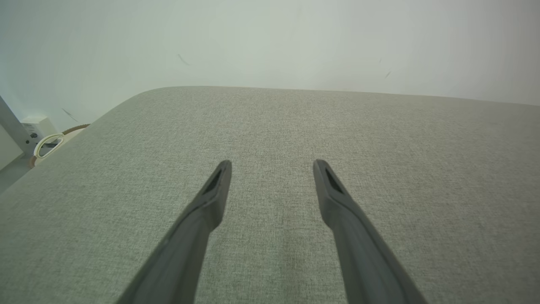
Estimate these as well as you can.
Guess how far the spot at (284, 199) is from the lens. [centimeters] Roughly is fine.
18 centimeters.

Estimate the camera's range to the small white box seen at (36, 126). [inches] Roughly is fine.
24 inches.

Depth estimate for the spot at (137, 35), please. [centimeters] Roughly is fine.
50 centimeters.

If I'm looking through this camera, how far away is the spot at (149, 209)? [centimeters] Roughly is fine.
18 centimeters.

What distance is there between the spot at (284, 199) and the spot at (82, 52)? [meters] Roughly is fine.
0.69 meters.

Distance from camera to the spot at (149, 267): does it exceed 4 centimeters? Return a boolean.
True

